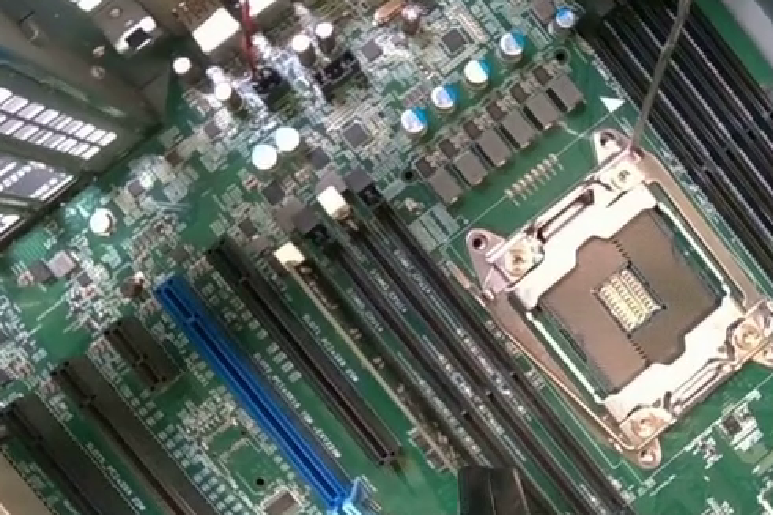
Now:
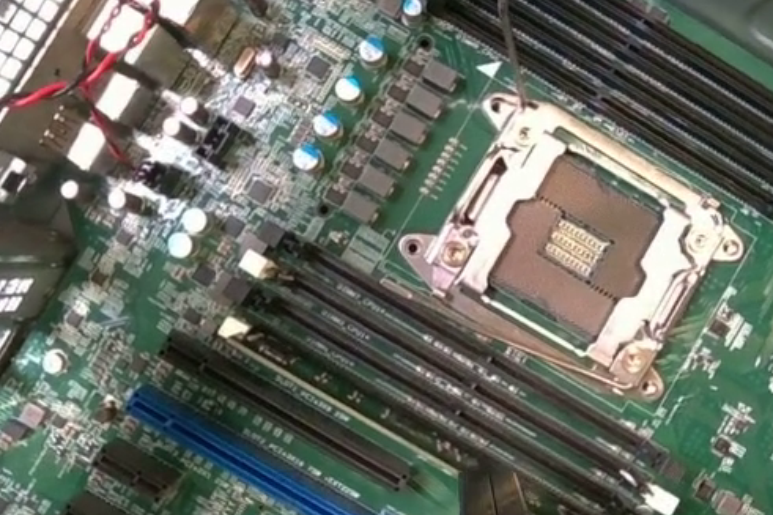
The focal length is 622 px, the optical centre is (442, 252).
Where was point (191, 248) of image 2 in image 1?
[273, 163]
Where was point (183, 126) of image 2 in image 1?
[310, 47]
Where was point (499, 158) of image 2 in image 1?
[590, 190]
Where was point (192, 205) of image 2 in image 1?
[288, 124]
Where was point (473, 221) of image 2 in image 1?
[544, 239]
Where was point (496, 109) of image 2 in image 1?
[603, 143]
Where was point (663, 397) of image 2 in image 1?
[657, 469]
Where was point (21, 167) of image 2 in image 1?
[150, 27]
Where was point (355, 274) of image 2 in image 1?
[416, 247]
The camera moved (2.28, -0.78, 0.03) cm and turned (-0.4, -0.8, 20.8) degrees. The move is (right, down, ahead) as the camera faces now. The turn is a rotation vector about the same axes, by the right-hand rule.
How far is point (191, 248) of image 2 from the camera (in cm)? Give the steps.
In image 1: (273, 163)
Lens distortion: small
Without the rotation = (273, 163) rotated by (0.4, 0.8, -20.8) degrees = (261, 223)
Disparity in x = 261 - 191 = 70 px
Pixels from centre = 261 - 442 = -181 px
Depth = (focal length * move right - pixels from centre * move ahead) / disparity = (622 * 2.28 - (-181) * 0.03) / 70 = (1418.16 - (-5.43)) / 70 = 1423.59 / 70 = 20.3 cm
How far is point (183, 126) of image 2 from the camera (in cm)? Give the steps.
In image 1: (310, 47)
Lens distortion: small
Without the rotation = (310, 47) rotated by (0.4, 0.8, -20.8) degrees = (254, 102)
Disparity in x = 254 - 183 = 71 px
Pixels from centre = 254 - 442 = -188 px
Depth = (focal length * move right - pixels from centre * move ahead) / disparity = (622 * 2.28 - (-188) * 0.03) / 71 = (1418.16 - (-5.64)) / 71 = 1423.8 / 71 = 20.1 cm
